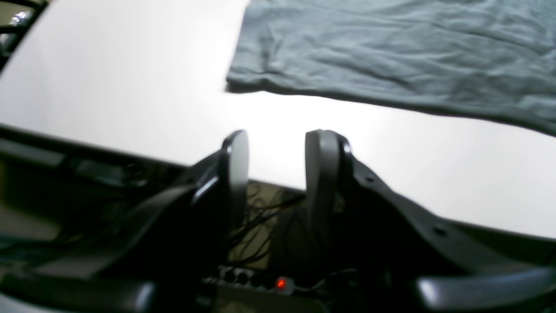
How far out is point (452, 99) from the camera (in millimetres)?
197

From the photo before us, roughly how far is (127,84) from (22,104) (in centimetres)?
8.5

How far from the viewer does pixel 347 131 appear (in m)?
0.185

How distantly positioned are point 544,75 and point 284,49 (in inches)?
9.31

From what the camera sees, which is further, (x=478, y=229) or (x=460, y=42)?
(x=460, y=42)

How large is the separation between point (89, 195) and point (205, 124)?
9.5 centimetres

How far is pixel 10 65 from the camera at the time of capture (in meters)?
0.204

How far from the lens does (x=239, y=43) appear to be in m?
0.216

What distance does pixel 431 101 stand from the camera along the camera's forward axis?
0.196m

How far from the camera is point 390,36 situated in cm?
22.3

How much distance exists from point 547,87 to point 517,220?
13.3cm

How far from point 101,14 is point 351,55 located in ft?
0.813

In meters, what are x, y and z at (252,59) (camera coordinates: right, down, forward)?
(-0.027, -0.088, 0.208)

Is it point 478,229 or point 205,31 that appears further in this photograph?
point 205,31

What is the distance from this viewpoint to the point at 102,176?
0.170m

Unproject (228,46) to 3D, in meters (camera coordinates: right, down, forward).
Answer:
(-0.050, -0.103, 0.217)

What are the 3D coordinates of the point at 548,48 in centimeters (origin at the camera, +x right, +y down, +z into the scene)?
(25.6, -10.6, 22.1)

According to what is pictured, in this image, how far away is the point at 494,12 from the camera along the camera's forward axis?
0.236 meters

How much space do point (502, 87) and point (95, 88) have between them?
34.9 centimetres

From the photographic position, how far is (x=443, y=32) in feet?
0.738
